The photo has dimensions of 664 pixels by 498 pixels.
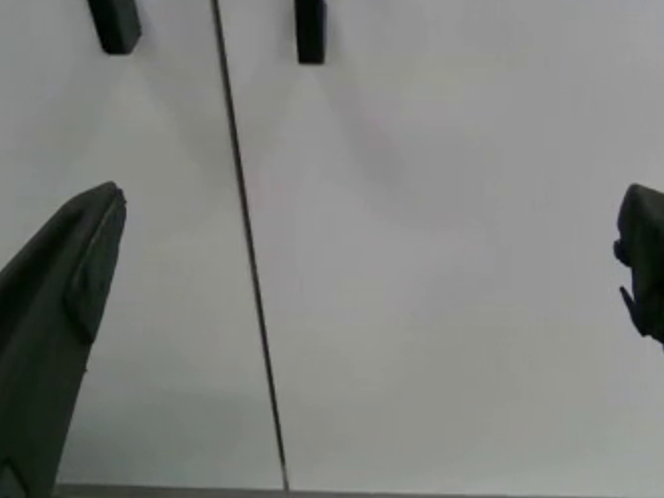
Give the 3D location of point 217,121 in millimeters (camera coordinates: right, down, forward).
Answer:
(-50, -55, 280)

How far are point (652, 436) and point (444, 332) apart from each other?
21.5 cm

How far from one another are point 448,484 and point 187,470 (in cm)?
22.9

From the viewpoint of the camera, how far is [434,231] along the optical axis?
330mm

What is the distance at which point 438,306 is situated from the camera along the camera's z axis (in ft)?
1.24

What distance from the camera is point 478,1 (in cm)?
23.5

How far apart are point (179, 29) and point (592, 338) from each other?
293mm

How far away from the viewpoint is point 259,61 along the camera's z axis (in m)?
0.26

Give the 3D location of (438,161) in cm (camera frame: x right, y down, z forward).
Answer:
(4.7, -3.9, 29.4)

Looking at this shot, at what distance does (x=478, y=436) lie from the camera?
0.51m

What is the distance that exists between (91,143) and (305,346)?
0.613 ft

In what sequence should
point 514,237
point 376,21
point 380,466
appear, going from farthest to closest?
point 380,466 > point 514,237 > point 376,21

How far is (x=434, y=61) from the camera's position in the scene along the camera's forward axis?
255mm

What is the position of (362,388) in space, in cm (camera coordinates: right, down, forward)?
(1.9, 9.5, 45.2)

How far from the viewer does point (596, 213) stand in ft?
1.03

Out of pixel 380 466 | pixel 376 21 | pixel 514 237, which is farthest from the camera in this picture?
pixel 380 466

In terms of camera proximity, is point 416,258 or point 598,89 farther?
point 416,258

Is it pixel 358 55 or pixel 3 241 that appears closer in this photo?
pixel 358 55

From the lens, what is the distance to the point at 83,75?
0.26 m

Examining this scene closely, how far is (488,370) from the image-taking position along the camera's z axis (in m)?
0.43

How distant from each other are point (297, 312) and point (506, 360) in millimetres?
138

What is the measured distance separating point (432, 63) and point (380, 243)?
109mm

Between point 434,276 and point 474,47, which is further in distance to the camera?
point 434,276
